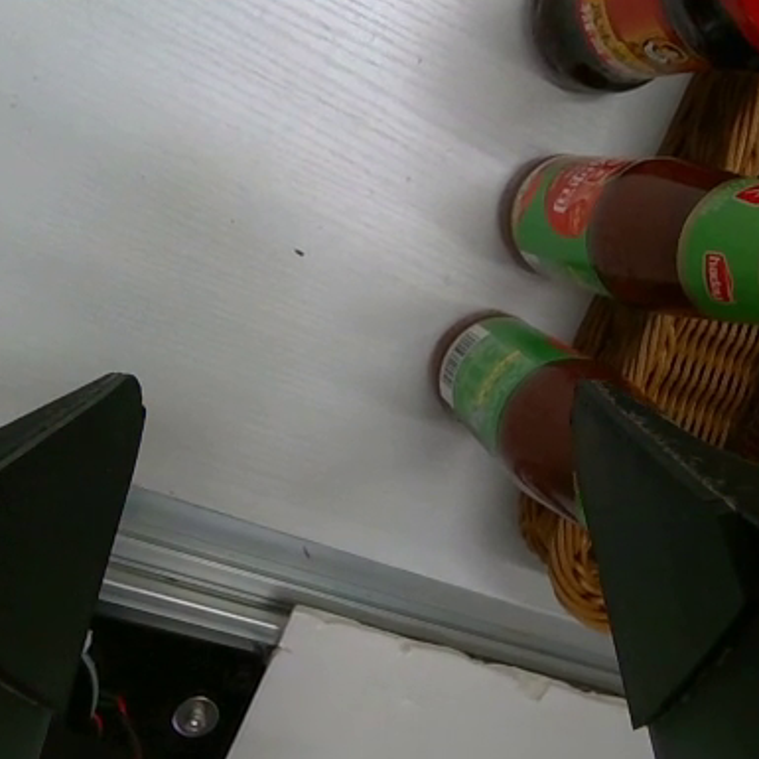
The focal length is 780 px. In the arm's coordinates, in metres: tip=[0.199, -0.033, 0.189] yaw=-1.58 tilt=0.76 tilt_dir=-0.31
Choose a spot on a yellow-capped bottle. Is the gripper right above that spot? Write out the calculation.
Yellow-capped bottle: at (689, 243)
Spot straight below the gripper: (251, 279)
Offset right in the image ~ 0.108 m
Offset up in the image ~ 0.024 m
Image right, in the arm's axes = (cos(yaw), sin(yaw)) = (cos(-1.58), sin(-1.58)) = (-0.009, -1.000)
Image up, in the arm's axes = (-sin(yaw), cos(yaw)) = (1.000, -0.009)
Move = offset right * image right + offset up * image up = 0.108 * (-0.009, -1.000) + 0.024 * (1.000, -0.009) = (0.023, -0.108) m
Goal = tip + move = (0.199, -0.033) + (0.023, -0.108) = (0.222, -0.141) m
Distance to move = sqrt(0.023**2 + (-0.108)**2) = 0.110 m
Lined up (within 0.02 m)? 0.110 >= 0.02, so no
